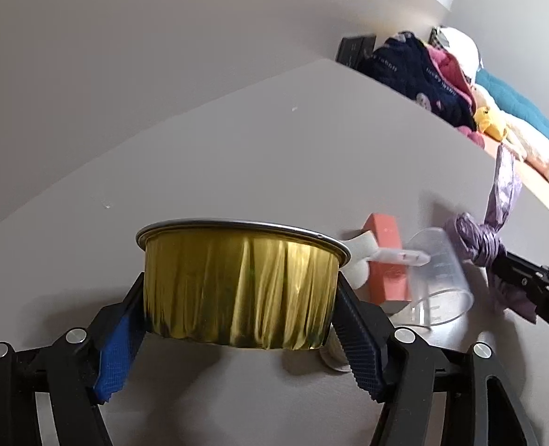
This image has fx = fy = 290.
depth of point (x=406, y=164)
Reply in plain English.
The camera sees point (x=406, y=164) at a depth of 27.4 centimeters.
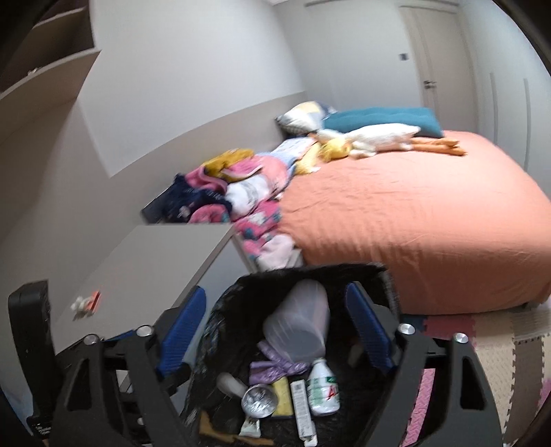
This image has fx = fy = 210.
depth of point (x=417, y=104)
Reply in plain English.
The camera sees point (x=417, y=104) at a depth of 184.6 centimeters.
